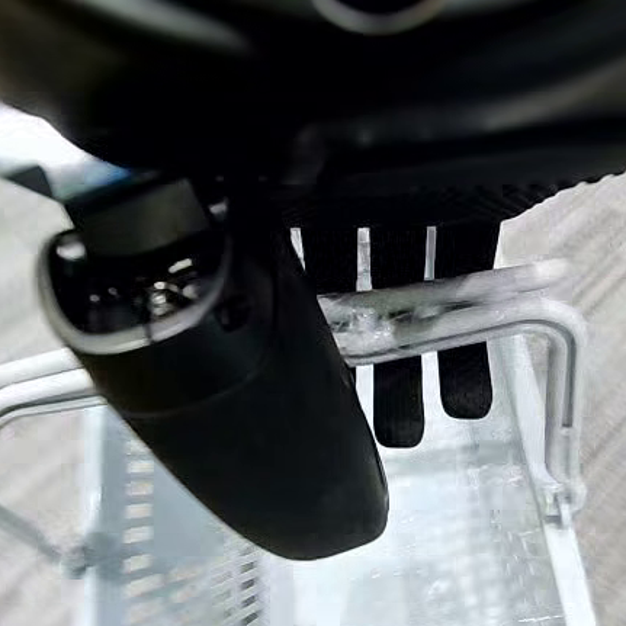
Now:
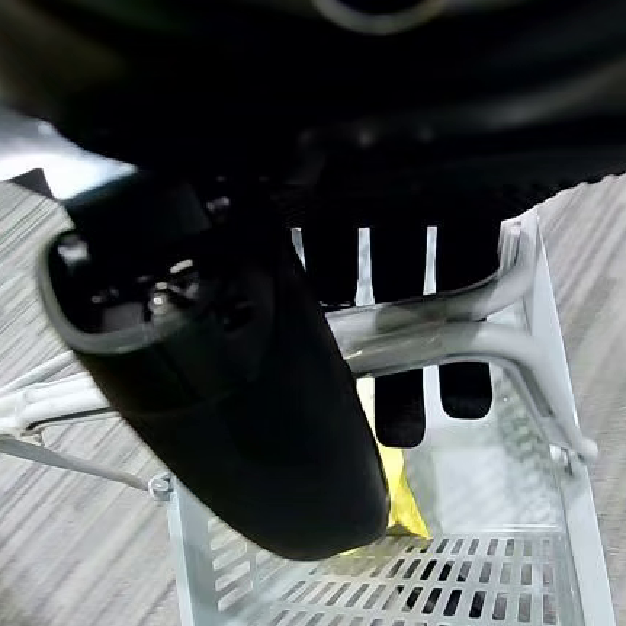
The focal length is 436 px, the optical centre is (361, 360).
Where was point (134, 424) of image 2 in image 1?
on the gripper
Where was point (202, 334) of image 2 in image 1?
on the gripper
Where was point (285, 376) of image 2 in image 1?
on the gripper
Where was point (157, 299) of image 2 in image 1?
on the gripper
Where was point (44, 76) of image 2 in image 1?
on the gripper
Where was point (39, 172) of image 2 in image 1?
on the gripper
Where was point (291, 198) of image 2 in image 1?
on the gripper
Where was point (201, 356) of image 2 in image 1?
on the gripper
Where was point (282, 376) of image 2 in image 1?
on the gripper
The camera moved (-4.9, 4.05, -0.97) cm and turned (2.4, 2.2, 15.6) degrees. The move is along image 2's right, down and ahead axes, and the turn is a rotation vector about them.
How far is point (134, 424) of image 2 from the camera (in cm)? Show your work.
Match in image 1: it moves with the camera, so can't triangulate
Estimated depth ≈ 6.1 cm
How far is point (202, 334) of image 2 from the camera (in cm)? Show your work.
Match in image 1: it moves with the camera, so can't triangulate
Estimated depth ≈ 5.3 cm
